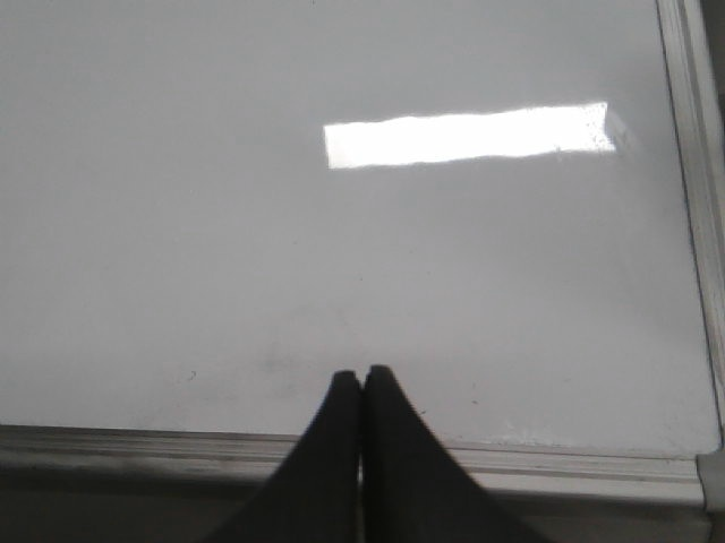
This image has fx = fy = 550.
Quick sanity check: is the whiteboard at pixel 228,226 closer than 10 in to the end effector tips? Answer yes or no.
Yes.
